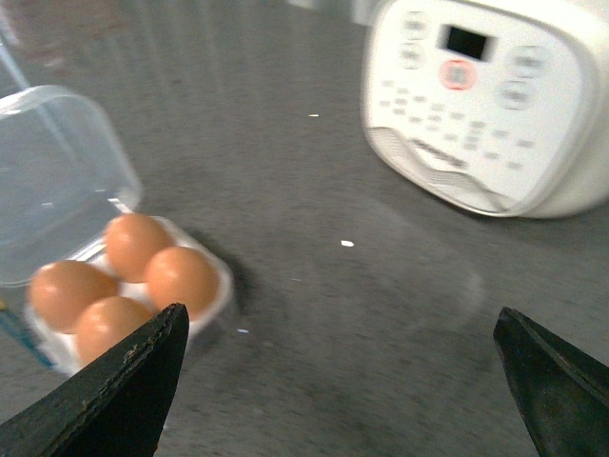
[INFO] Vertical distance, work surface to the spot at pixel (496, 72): 12.1cm
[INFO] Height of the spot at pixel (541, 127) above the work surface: 10.0cm
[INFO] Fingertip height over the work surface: 13.9cm
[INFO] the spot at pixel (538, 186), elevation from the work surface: 6.3cm
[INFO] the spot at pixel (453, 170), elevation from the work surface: 4.8cm
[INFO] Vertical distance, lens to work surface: 23.1cm
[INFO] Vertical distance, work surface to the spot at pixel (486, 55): 12.8cm
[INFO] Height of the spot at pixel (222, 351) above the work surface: 0.0cm
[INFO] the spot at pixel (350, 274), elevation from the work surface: 0.0cm
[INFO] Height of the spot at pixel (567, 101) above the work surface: 11.8cm
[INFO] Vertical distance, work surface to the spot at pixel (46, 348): 3.9cm
